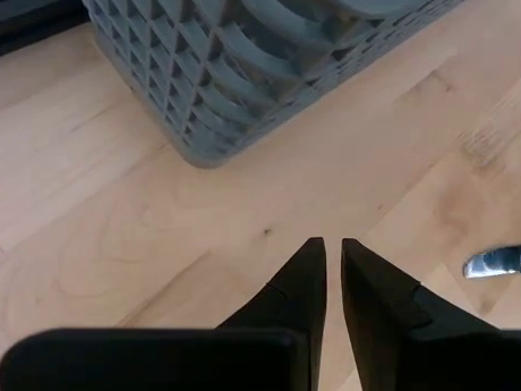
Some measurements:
Would you say the blade is left or right of the gripper? Answer in a sentence. -> Relative to the gripper, the blade is on the right.
How far forward, along the gripper's axis, is the blade from the tips of the jaws? Use inches. Roughly is fine. Answer in a sentence. -> Only counting the approach direction, the blade is forward of the fingertip plane by 5 in.
